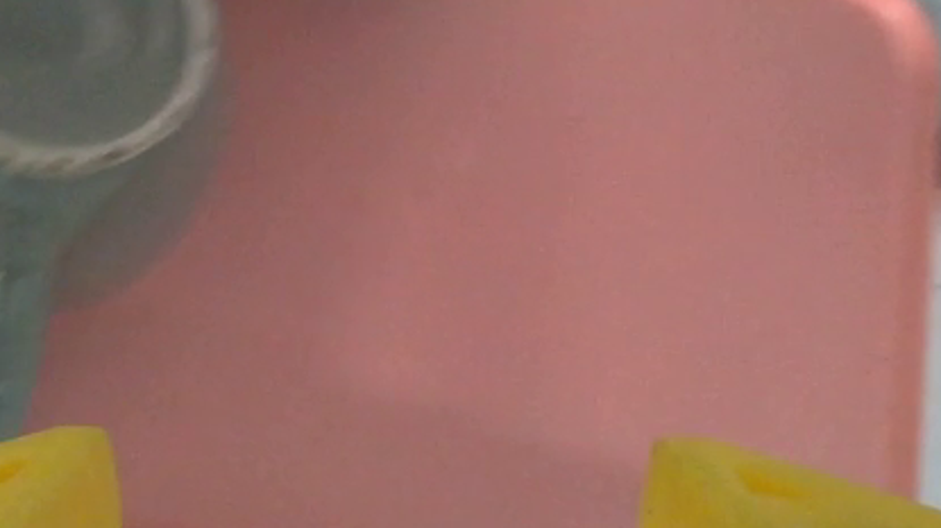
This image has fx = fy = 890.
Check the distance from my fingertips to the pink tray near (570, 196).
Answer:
approximately 8.4 in
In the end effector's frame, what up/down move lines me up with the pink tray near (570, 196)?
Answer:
2.8 in down
